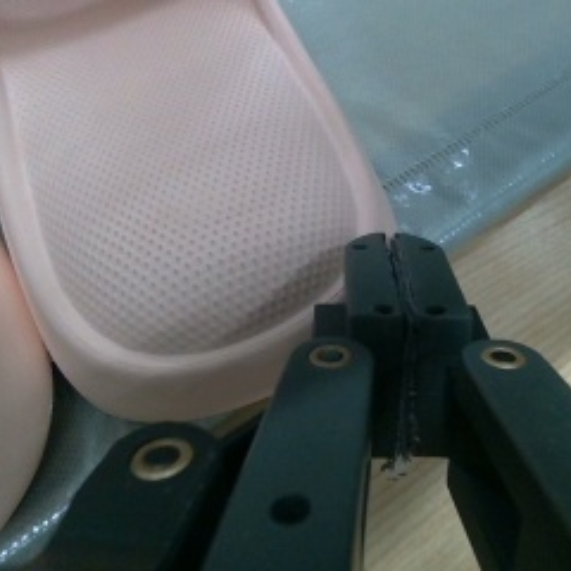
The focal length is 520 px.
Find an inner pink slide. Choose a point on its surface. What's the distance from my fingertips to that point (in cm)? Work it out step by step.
Where the fingertips would meet: at (377, 263), depth: about 10.8 cm
Inner pink slide: at (189, 193), depth: about 11.9 cm
Ahead = object depth - fingertip depth = 11.9 - 10.8 = 1.1 cm
Right of the fingertips: about -4.3 cm
Down from the fingertips: about -1.7 cm
Straight-line distance = sqrt(ahead^2 + right^2 + down^2) = sqrt(1.1^2 + (-4.3)^2 + (-1.7)^2) = 4.8 cm
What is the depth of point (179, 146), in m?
0.13
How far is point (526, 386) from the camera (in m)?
0.07
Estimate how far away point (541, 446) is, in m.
0.06
